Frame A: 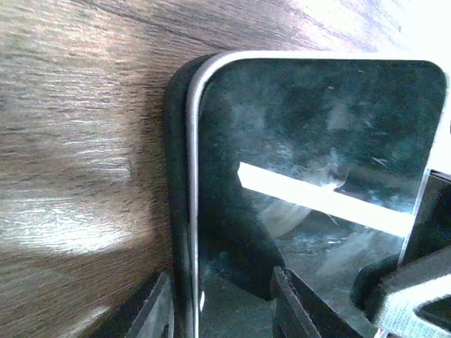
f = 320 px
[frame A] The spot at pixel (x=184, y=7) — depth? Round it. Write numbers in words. eight centimetres
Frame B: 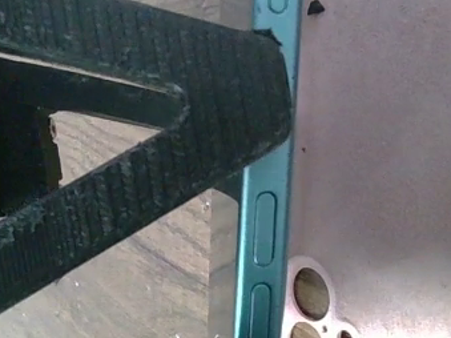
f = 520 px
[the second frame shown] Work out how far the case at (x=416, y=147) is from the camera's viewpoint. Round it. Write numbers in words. thirteen centimetres
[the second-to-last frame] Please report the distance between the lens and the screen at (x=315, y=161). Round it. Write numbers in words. ten centimetres
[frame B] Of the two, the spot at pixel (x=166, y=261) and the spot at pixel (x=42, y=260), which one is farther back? the spot at pixel (x=166, y=261)
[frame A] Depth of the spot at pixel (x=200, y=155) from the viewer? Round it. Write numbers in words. eight centimetres
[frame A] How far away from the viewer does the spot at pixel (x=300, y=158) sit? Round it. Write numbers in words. ten centimetres
